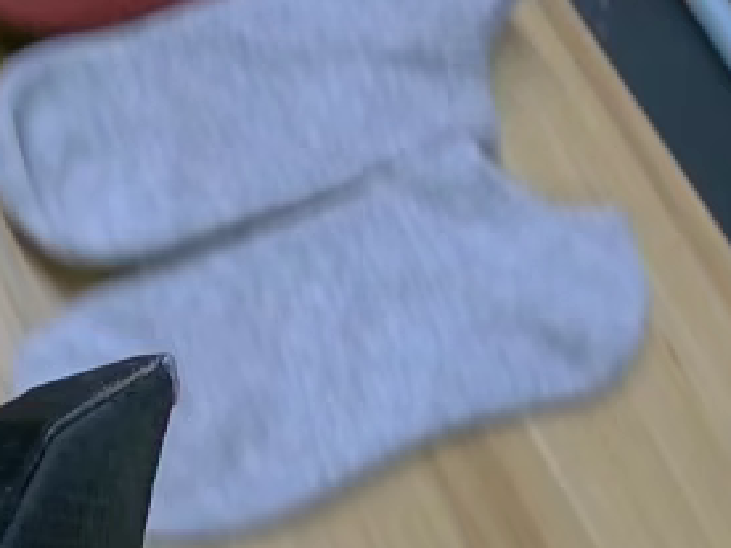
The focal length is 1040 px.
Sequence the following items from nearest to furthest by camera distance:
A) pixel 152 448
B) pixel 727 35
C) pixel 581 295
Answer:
1. pixel 152 448
2. pixel 581 295
3. pixel 727 35

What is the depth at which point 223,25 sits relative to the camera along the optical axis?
1.103ft

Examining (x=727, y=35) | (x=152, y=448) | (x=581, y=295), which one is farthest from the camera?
(x=727, y=35)

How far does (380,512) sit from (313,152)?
0.367 feet

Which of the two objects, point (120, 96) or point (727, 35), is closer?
point (120, 96)

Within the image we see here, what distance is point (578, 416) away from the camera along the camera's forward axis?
31.0 centimetres

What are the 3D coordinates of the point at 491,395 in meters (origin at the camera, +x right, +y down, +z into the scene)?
(0.038, 0.036, 0.303)

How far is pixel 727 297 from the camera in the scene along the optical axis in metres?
0.336

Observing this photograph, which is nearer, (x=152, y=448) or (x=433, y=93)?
(x=152, y=448)

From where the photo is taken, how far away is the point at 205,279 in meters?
0.302

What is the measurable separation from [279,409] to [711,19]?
1131mm

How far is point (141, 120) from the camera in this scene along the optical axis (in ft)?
1.047

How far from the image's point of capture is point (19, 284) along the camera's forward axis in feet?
0.983

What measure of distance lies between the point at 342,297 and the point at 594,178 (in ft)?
0.332

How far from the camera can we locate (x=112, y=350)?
0.947ft

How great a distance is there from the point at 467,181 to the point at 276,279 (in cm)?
7.0

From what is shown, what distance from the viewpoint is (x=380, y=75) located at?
13.37 inches

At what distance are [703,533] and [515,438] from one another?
0.063 meters

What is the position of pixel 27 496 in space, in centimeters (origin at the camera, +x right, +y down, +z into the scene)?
(-2.3, 1.5, 7.2)

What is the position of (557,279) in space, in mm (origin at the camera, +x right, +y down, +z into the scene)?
(60, 2, 318)

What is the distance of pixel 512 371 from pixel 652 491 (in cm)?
5.5

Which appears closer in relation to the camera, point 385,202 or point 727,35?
point 385,202

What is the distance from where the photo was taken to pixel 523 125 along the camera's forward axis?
352mm
